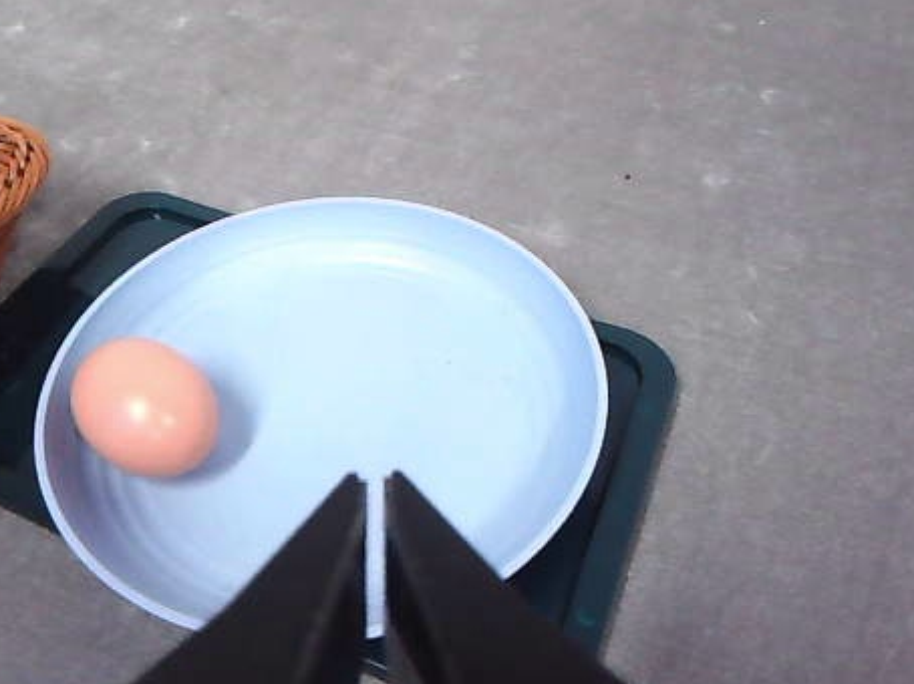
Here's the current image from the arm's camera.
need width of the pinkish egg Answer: My estimate is 5.3 cm.
